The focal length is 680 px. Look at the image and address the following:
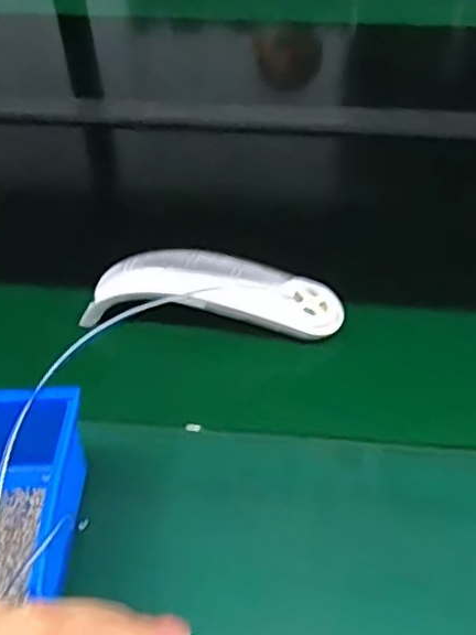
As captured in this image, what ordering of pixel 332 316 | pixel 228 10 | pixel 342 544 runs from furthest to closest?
pixel 228 10 > pixel 332 316 > pixel 342 544

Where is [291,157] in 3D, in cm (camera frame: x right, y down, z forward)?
(9.7, -29.2, 122.0)

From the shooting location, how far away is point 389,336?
21.59 inches

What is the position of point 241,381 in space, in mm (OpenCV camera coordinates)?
(3, 51, 540)

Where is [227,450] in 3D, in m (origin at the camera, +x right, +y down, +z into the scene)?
(-0.006, 0.084, 0.435)

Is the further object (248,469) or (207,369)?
(207,369)

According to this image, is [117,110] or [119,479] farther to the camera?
[117,110]

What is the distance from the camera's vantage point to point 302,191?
1.24m

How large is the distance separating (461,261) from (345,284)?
0.701ft

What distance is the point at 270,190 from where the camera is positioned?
1247mm

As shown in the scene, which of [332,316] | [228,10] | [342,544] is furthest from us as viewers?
[228,10]

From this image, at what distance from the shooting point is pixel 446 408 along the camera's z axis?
1.811ft

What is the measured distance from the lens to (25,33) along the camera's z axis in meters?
1.14

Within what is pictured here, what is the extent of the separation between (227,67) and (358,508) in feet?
3.03

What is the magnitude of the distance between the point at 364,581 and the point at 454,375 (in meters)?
0.20

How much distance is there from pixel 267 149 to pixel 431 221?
12.61 inches

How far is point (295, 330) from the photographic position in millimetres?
499

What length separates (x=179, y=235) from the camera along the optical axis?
4.202ft

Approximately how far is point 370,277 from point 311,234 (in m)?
0.14

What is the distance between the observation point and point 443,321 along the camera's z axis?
1.779ft

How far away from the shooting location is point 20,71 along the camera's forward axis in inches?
46.18

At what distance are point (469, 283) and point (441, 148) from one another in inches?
9.23

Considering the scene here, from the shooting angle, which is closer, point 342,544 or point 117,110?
point 342,544
